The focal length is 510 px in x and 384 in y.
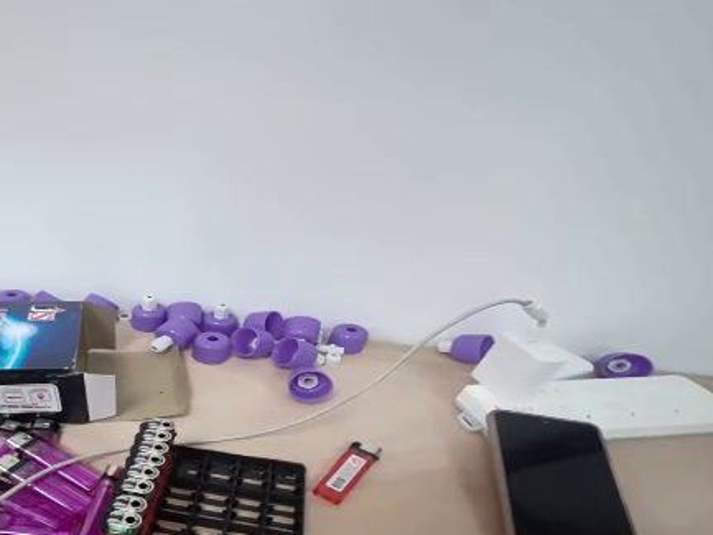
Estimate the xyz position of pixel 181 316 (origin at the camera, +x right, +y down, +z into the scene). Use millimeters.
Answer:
(-169, 58, 499)

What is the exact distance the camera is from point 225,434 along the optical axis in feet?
1.210

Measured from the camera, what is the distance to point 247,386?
44.8cm

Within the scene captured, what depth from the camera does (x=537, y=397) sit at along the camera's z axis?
0.498 m

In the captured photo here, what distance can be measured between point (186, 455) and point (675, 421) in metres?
0.408

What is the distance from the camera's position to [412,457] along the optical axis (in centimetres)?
41.1

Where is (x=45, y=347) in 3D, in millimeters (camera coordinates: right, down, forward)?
(-219, 67, 325)

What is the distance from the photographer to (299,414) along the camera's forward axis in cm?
42.4

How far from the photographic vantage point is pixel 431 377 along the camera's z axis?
0.537m

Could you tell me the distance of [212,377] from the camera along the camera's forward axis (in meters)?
0.449

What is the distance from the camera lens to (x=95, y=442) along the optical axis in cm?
32.3

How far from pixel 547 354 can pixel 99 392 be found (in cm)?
36.1

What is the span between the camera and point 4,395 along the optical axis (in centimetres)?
30.4

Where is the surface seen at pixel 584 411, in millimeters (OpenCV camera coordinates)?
(187, 165, 498)
